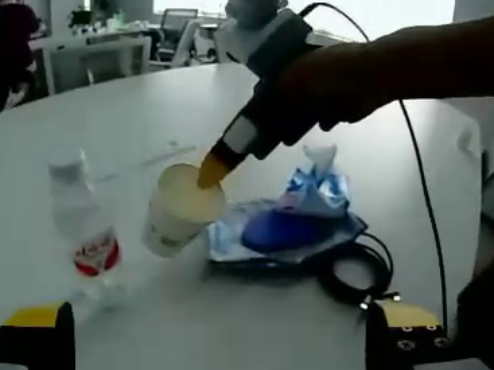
Operator: Scanning the image column by column from right to left, which do you reach first, the white paper cup at column 183, row 207 or the bottle at column 84, row 228?
Robot: the white paper cup
Operator: In Hebrew reading order, which of the white paper cup at column 183, row 207 or the bottle at column 84, row 228 would be read first?
Robot: the white paper cup
